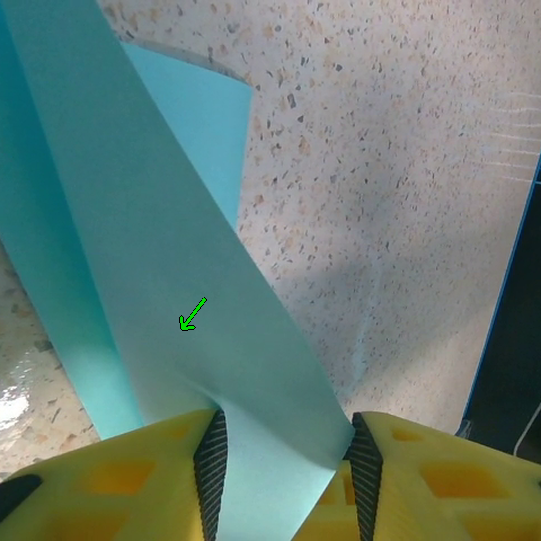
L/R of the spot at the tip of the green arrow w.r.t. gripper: left
